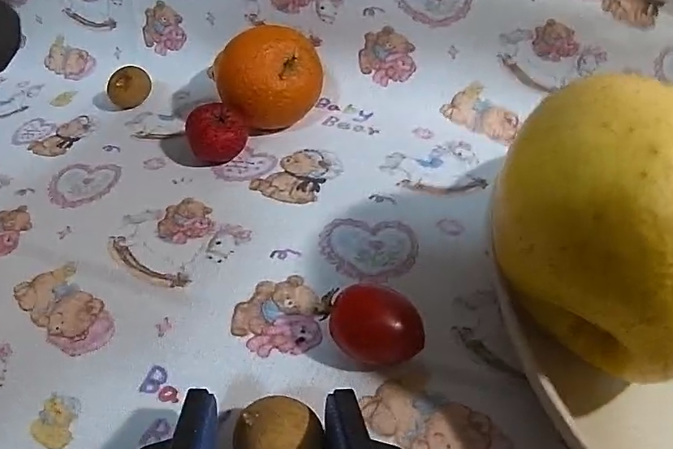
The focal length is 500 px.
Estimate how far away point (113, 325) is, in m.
0.164
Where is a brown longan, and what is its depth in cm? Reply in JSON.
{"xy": [277, 440], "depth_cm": 11.1}
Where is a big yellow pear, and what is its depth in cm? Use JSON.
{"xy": [636, 223], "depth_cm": 7.8}
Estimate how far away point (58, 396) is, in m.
0.146
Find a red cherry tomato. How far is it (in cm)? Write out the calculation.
Pixel: (377, 325)
Endpoints: (330, 336), (419, 315)
Apparent size = sqrt((419 - 330)^2 + (336 - 315)^2) = 91 px
Real size: about 2.6 cm
Distance from the camera = focal length * real size / apparent size = 500 * 2.6 / 91 = 14.3 cm
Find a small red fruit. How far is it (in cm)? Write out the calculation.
Pixel: (216, 131)
Endpoints: (193, 154), (237, 111)
Apparent size = sqrt((237 - 193)^2 + (154 - 111)^2) = 62 px
Real size: about 2.7 cm
Distance from the camera = focal length * real size / apparent size = 500 * 2.7 / 62 = 21.8 cm
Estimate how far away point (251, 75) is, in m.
0.204
